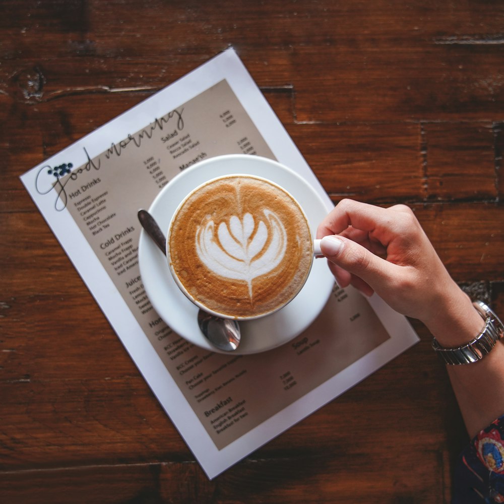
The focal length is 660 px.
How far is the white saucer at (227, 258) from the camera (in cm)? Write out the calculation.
Opposite edges: (237, 155), (238, 354)
Physical span ≈ 15.7 cm
Span in the image = √((238 - 237)² + (354 - 155)²) = 199 px
Distance = focal length · physical span / span in the image = 660 · 15.7 / 199 = 52.1 cm
